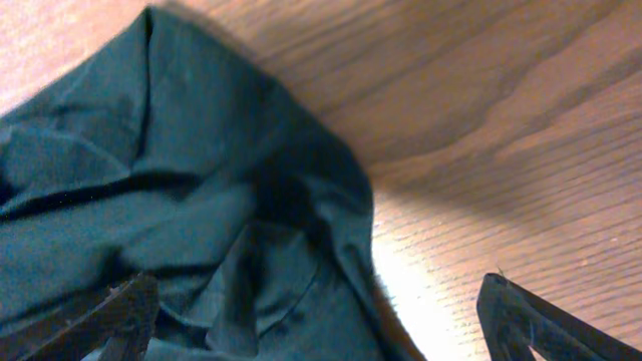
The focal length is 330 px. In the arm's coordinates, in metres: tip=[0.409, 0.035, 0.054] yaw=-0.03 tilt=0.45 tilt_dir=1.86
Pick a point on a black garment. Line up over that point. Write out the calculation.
Black garment: at (177, 178)
Spot straight below the gripper: (338, 251)
Offset right in the picture ≈ -0.084 m
Offset up in the picture ≈ 0.034 m
Picture right, in the arm's axes = (cos(yaw), sin(yaw)) = (cos(-0.03), sin(-0.03)) = (1.000, -0.030)
Picture up, in the arm's axes = (-sin(yaw), cos(yaw)) = (0.030, 1.000)
Move = offset right * picture right + offset up * picture up = -0.084 * (1.000, -0.030) + 0.034 * (0.030, 1.000) = (-0.083, 0.037) m
Goal = tip + move = (0.409, 0.035) + (-0.083, 0.037) = (0.326, 0.072) m
Distance to move = sqrt((-0.083)^2 + 0.037^2) = 0.091 m
Already lined up (within 0.02 m)? 0.091 >= 0.02, so no
